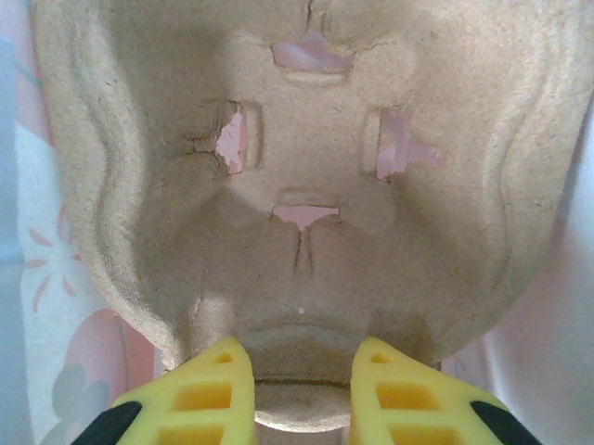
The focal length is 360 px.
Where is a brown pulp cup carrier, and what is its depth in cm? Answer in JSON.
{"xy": [306, 139], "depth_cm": 9.5}
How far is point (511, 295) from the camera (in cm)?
8.0
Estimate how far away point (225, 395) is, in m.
0.070
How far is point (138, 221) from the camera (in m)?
0.078
